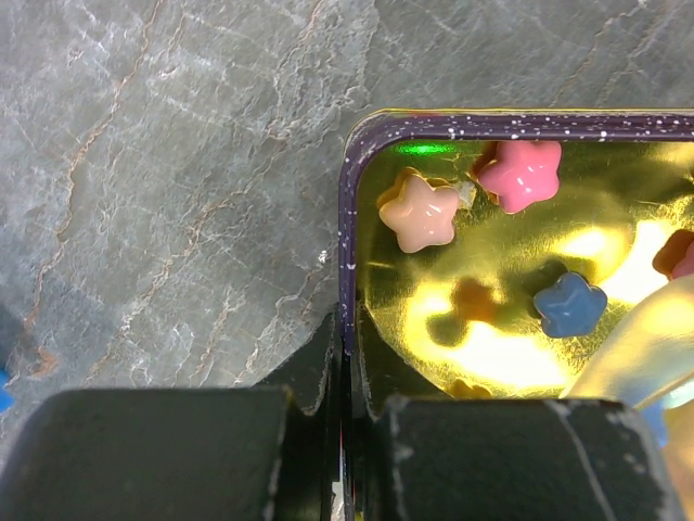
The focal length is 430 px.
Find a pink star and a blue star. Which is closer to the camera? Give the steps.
Pink star: pixel (522, 176), depth ≈ 12.3 cm
Blue star: pixel (572, 306), depth ≈ 15.4 cm
Depths: 12.3 < 15.4
Answer: pink star
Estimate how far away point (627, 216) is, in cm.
15.5
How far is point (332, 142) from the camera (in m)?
0.184
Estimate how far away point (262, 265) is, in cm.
19.9
